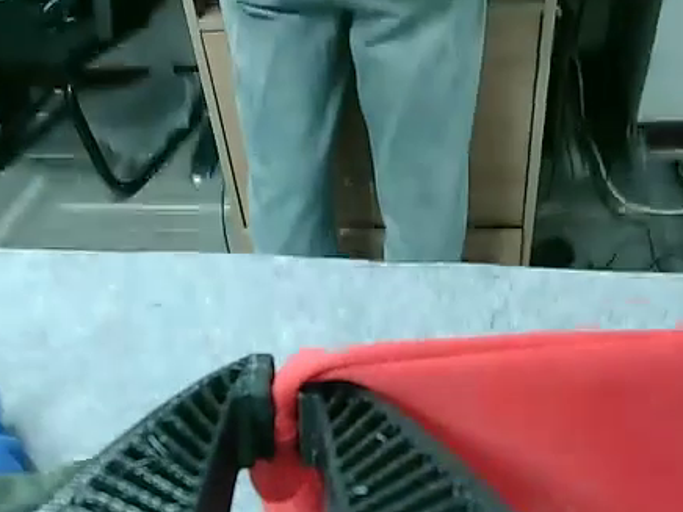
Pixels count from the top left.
1. Give the 3D distance separating point (350, 331) and point (101, 43).
around 124.6 cm
2. Point (668, 54) vs point (503, 137), which is nearer the lens?
point (503, 137)
3. Quick one: depth of point (350, 331)?
around 39.7 cm
4. Which is closer: point (129, 407), point (101, 43)?
point (129, 407)
5. Depth of point (213, 43) from the viewer?
around 106.3 cm
6. What's the camera's distance to point (654, 135)?
around 162.3 cm
